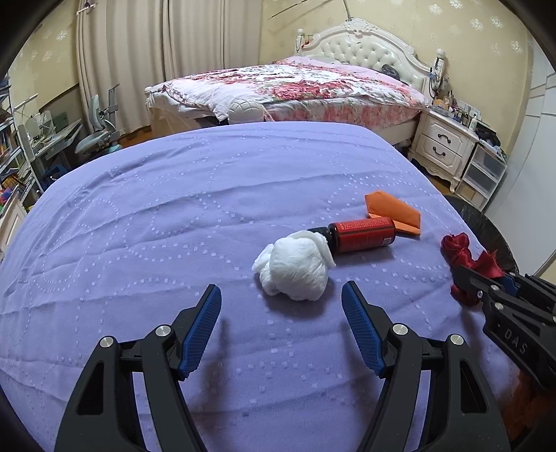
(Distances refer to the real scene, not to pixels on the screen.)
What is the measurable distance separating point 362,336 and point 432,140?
73.38 inches

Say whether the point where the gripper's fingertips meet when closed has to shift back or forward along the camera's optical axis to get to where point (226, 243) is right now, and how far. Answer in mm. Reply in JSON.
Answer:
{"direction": "forward", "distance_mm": 33}

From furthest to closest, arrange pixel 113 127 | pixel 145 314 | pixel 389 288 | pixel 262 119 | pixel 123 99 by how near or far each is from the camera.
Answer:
pixel 123 99 → pixel 113 127 → pixel 262 119 → pixel 389 288 → pixel 145 314

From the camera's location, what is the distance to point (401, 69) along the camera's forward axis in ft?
4.384

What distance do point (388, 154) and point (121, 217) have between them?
0.365 m

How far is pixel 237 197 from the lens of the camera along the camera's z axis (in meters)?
0.201

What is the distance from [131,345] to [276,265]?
0.087 metres

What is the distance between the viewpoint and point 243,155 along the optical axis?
26.0cm

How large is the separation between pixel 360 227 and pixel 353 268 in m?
0.031

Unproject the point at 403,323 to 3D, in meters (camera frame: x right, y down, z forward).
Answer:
(0.084, 0.062, 0.120)

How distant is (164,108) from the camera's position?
38.26 inches

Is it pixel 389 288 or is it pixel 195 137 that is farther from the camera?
pixel 195 137

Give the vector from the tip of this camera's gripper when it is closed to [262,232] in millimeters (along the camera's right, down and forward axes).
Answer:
(-15, -35, 41)

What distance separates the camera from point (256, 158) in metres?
0.255

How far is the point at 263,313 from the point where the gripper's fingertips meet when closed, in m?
0.019

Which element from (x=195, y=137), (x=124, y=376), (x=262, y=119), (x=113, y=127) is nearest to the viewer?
(x=124, y=376)

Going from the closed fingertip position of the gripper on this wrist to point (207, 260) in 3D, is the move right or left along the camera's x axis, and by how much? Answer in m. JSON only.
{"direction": "left", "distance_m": 0.054}

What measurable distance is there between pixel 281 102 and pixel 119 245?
58.1 centimetres

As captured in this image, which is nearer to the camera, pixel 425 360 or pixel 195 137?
pixel 425 360

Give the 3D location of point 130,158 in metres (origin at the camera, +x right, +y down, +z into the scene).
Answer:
(-0.247, -0.124, 0.271)

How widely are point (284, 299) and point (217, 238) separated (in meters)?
0.073

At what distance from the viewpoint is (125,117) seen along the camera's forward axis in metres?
1.758

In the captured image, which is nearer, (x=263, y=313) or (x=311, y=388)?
(x=311, y=388)

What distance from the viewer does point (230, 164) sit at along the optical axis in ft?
0.800

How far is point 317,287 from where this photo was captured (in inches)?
4.70

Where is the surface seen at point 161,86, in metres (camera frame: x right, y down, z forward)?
(-0.864, -1.067, 1.087)

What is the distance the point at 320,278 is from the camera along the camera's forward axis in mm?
120
